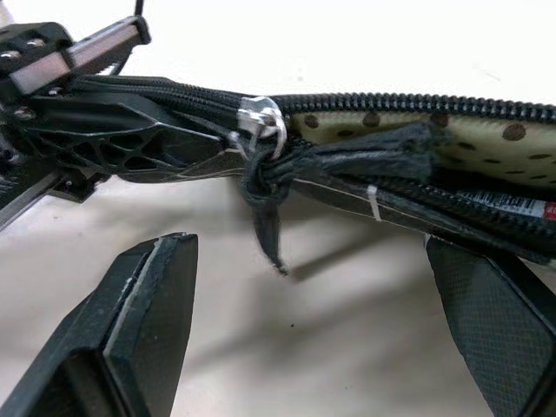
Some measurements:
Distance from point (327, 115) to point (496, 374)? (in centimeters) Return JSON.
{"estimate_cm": 6.3}
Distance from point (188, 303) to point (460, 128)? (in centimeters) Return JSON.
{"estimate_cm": 7.2}
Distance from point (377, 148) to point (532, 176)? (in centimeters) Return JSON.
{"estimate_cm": 3.4}
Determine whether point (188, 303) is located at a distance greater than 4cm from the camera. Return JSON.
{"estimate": true}
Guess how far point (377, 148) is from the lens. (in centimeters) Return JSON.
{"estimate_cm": 6.8}
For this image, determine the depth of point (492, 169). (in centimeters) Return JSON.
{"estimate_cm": 7.2}
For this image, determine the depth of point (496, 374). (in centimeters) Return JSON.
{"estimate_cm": 6.8}
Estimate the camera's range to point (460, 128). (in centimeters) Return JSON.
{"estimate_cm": 6.5}
